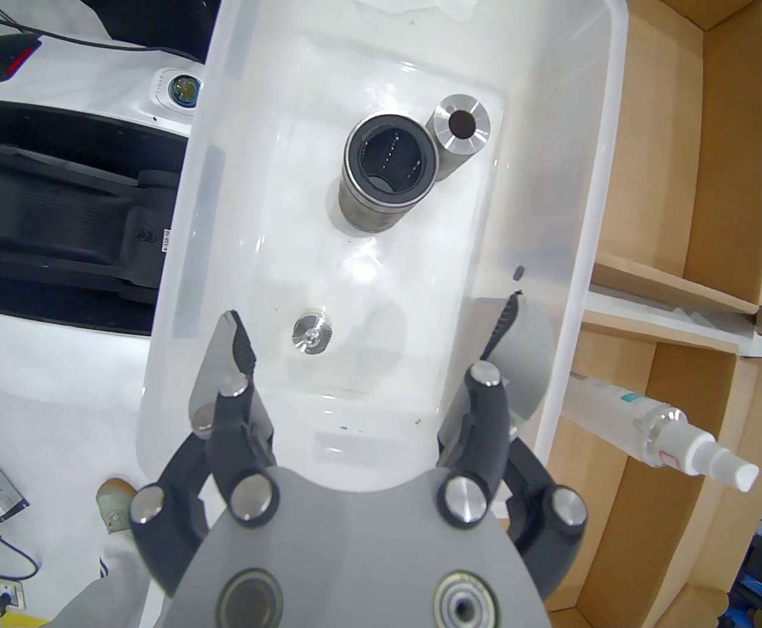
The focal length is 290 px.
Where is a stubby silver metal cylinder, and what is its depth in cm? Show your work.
Pixel: (459, 127)
Endpoints: (434, 111), (471, 156)
Apparent span = sqrt((471 - 434)^2 + (156 - 111)^2) = 58 px
True span ≈ 3.5 cm
Distance = focal length * true span / apparent span = 290 * 3.5 / 58 = 17.5 cm
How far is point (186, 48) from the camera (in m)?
0.43
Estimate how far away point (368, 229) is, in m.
0.21
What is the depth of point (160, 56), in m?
0.38
